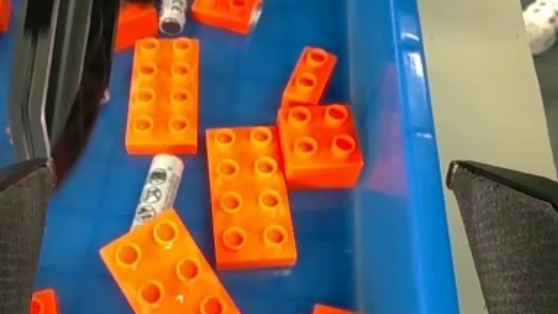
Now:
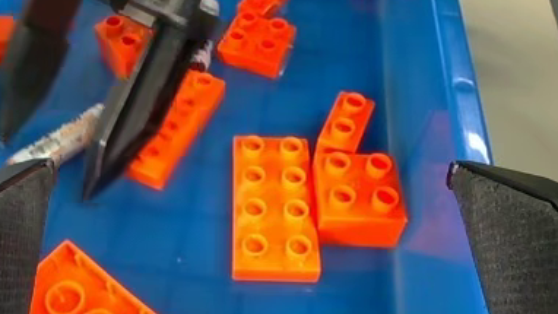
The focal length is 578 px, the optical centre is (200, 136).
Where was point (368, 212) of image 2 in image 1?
[329, 159]
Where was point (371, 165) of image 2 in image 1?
[329, 116]
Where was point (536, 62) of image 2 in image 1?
[491, 7]
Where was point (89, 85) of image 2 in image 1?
hidden
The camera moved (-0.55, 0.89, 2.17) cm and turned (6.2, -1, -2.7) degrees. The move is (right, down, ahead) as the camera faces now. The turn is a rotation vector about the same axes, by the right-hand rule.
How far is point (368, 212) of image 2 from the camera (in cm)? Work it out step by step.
In image 1: (329, 159)
Lens distortion: small
Without the rotation = (329, 159) rotated by (-6.2, 1, 2.7) degrees = (338, 229)
Disparity in x = 338 - 368 = -30 px
Pixels from centre = 338 - 200 = 138 px
Depth = (focal length × move right - pixels from centre × move ahead) / disparity = (578 × (-0.55) - 138 × 2.17) / (-30) = (-317.9 - 299.46) / (-30) = -617.36 / (-30) = 20.6 cm
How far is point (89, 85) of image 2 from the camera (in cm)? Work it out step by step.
In image 1: hidden, so can't triangulate
Depth by eye ≈ 26.7 cm
